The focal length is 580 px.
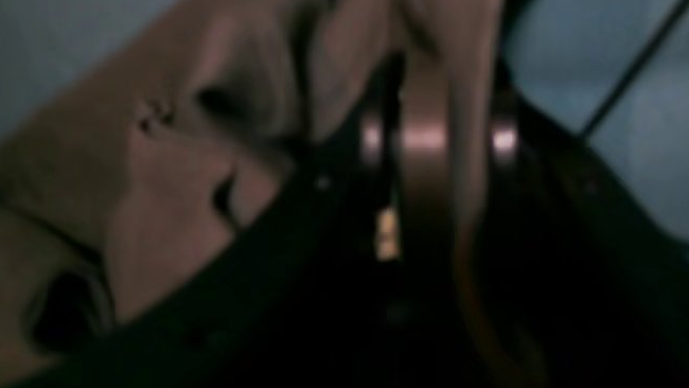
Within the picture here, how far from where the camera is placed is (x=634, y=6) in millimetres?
105

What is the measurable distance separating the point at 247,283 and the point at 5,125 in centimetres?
34.8

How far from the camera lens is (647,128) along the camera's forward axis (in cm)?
11.1

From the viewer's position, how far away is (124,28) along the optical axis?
25.2 cm

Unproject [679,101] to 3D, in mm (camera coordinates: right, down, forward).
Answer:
(67, -18, 105)

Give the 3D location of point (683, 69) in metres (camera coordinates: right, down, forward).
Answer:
(0.066, -0.024, 0.103)

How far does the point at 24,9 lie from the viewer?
1.026 ft

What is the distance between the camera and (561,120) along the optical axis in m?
0.123

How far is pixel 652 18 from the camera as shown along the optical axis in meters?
0.103

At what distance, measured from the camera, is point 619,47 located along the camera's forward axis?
0.109m

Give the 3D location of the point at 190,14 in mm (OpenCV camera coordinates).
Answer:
(-52, -63, 208)

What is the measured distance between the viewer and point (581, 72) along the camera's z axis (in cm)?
11.6

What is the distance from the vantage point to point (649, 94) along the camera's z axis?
109 millimetres
